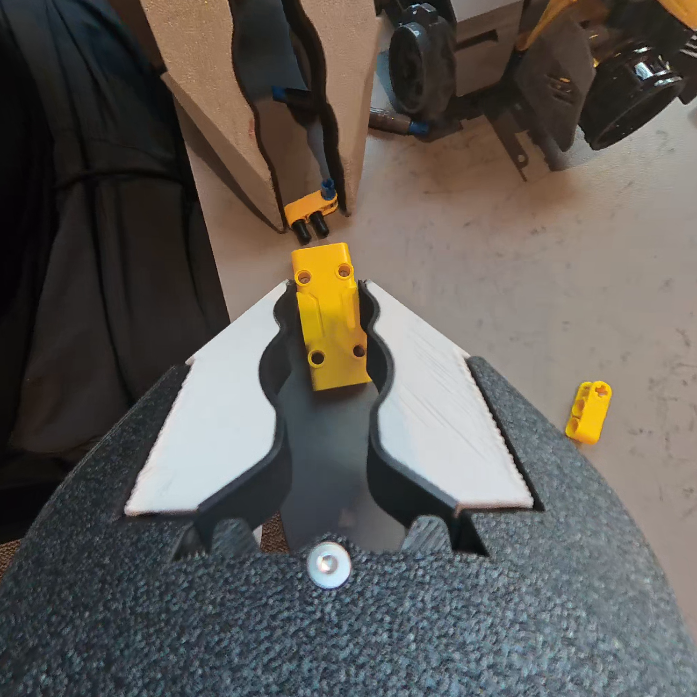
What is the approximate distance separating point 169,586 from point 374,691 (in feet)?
0.091

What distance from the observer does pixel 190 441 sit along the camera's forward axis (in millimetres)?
74

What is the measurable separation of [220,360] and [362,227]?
0.093 metres

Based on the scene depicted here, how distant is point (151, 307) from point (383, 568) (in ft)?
0.833

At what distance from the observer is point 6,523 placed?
1.098ft

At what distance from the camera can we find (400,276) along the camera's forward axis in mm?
157

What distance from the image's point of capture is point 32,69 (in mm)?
249

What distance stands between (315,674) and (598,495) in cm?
5.4

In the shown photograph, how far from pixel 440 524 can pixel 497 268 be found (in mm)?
125

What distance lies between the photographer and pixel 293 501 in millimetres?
143

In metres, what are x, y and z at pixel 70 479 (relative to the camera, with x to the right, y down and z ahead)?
(-0.049, 0.023, 0.066)

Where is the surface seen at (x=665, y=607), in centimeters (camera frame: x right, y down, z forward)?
(4.3, 3.5, 5.6)

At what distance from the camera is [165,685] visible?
4.3 cm

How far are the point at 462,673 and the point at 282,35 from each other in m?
0.230

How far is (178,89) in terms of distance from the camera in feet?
0.364

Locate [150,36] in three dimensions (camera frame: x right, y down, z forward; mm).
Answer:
(-58, -92, 101)

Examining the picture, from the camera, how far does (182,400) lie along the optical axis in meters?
0.083

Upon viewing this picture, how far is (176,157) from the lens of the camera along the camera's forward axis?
1.007 feet
